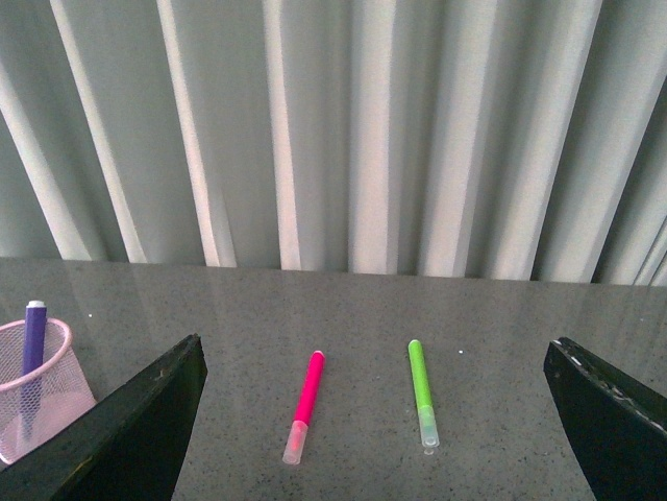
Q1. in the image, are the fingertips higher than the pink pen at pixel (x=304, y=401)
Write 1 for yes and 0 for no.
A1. 1.

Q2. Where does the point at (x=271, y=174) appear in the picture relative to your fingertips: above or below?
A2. The point at (x=271, y=174) appears above the fingertips in the picture.

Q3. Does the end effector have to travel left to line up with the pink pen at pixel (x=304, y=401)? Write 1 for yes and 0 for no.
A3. 1

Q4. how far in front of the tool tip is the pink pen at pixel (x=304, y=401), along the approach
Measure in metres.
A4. The pink pen at pixel (x=304, y=401): 0.207 metres.

